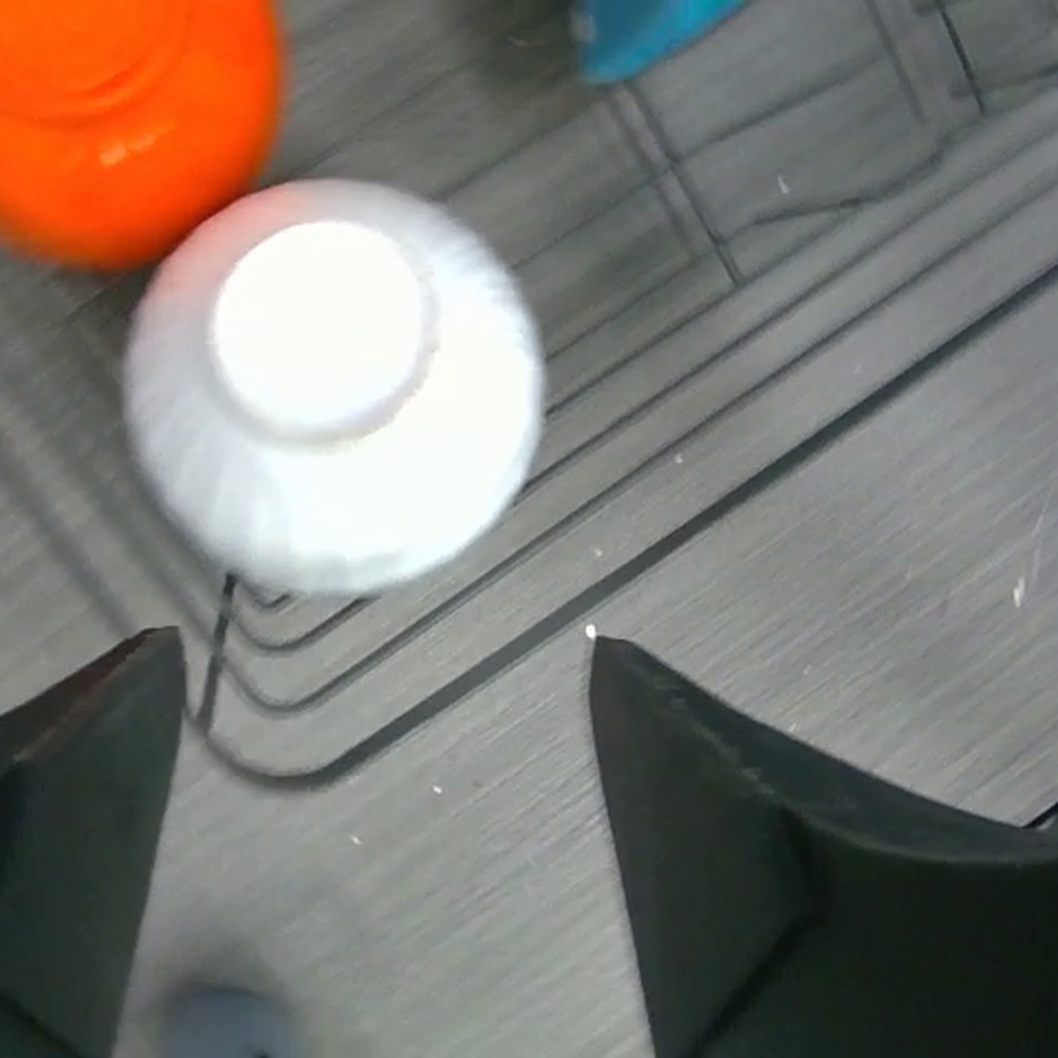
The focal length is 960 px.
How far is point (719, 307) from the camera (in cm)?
34.1
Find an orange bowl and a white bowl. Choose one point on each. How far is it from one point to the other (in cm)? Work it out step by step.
Orange bowl: at (78, 111), depth ≈ 21.8 cm
White bowl: at (338, 347), depth ≈ 22.2 cm
Gap in the image plane ≈ 8.0 cm
Depth gap = 22.2 − 21.8 = 0.4 cm
Distance = √(gap in the image plane² + depth gap²) = √(8.0² + 0.4²) = 8.0 cm
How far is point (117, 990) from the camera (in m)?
0.115
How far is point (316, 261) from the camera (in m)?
0.222
